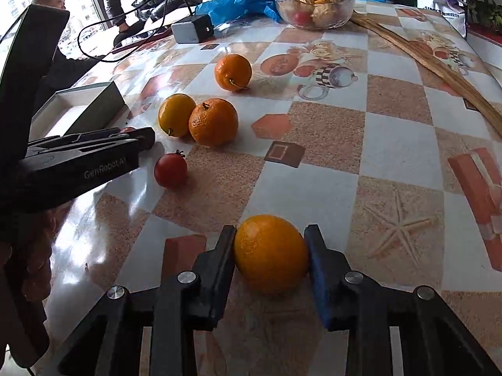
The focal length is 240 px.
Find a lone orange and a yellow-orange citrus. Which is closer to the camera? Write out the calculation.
Lone orange: pixel (233, 71), depth: about 20.2 cm
Yellow-orange citrus: pixel (270, 252), depth: about 9.3 cm
Depths: 9.3 < 20.2
Closer: yellow-orange citrus
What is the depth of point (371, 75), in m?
0.219
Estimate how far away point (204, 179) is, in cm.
16.4
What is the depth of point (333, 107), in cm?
19.2
